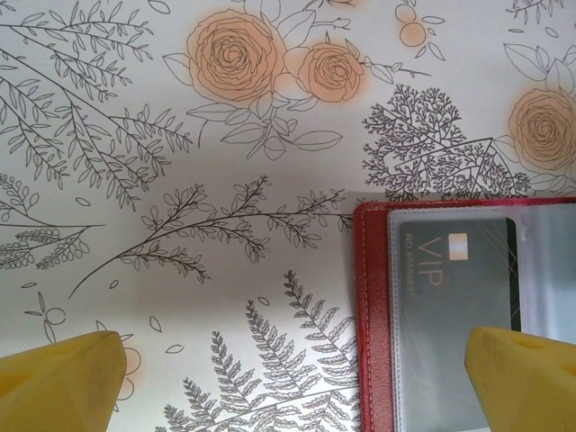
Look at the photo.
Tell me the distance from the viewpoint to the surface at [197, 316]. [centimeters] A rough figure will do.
14 cm
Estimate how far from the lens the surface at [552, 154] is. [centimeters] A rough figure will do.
16 cm
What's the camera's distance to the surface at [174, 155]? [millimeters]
140 mm
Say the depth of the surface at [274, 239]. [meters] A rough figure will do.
0.14 m
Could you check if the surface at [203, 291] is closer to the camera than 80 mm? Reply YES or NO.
NO
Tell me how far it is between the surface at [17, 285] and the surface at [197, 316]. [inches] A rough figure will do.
3 in
